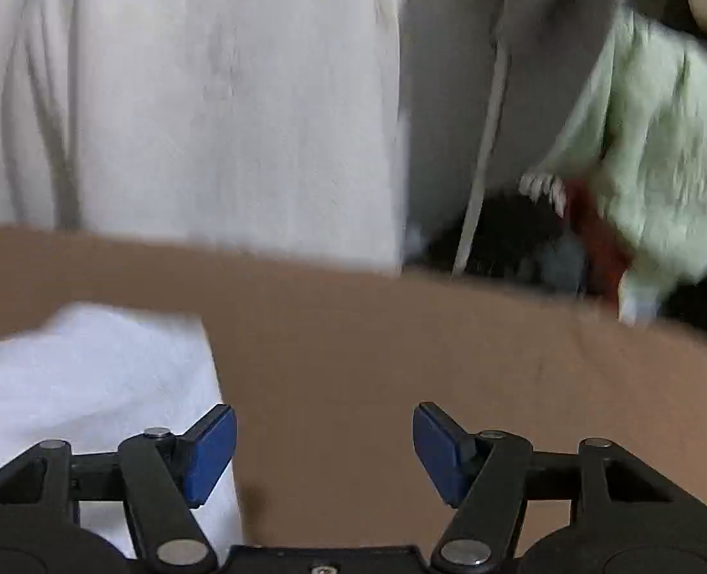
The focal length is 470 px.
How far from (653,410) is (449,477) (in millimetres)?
353

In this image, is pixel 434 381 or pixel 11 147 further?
pixel 11 147

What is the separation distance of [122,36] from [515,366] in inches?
24.97

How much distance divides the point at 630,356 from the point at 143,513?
0.47 meters

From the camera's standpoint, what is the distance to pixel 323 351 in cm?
35.1

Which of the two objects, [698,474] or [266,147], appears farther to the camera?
[266,147]

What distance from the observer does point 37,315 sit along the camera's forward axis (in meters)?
0.32

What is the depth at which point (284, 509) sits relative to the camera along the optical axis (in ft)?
0.74

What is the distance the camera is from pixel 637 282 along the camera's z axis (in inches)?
33.74

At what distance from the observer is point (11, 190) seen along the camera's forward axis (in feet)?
2.25

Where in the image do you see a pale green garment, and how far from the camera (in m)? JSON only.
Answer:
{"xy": [682, 148], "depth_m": 0.713}

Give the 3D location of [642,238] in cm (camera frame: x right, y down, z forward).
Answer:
(56.5, -9.8, 80.7)

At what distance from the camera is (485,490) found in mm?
73

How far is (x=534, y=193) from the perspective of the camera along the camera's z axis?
0.82m

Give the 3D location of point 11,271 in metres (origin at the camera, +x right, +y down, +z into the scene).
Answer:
(-0.321, -0.017, 0.368)

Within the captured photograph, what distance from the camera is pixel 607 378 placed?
37.9 centimetres

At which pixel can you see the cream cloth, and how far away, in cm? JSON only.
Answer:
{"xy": [201, 52], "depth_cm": 58.6}

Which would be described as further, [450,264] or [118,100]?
[450,264]

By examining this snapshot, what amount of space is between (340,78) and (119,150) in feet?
1.05
